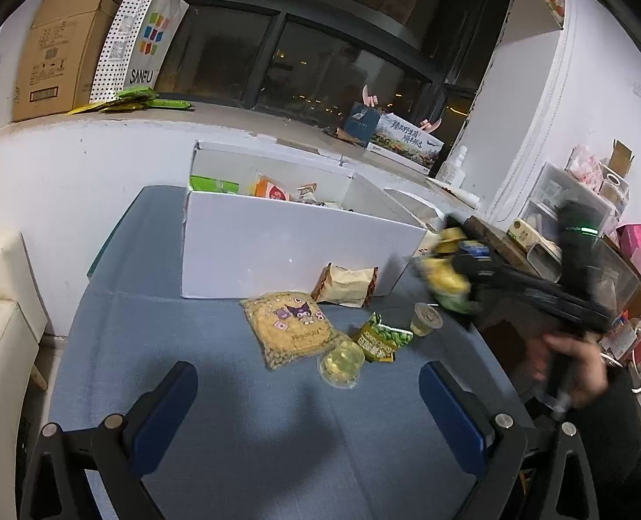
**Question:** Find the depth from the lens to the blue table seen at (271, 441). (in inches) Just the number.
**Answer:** 6.7

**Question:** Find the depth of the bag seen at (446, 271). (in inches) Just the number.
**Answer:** 9.5

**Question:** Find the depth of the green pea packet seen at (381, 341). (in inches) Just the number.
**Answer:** 10.3

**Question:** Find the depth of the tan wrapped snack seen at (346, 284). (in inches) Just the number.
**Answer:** 12.2

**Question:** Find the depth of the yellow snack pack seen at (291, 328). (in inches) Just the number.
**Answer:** 9.9

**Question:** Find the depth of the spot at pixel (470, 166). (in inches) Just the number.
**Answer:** 32.2

